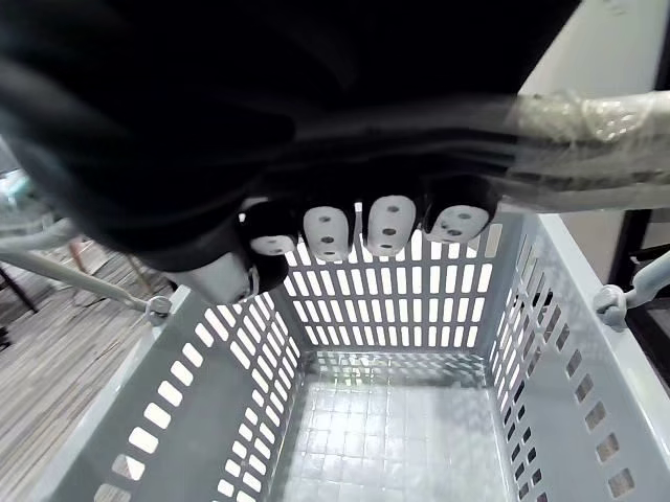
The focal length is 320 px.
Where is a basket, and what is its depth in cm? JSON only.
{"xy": [452, 371], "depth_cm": 33.9}
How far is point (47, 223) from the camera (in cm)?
18.0
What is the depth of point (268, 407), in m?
0.33
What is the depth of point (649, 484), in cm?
9.4
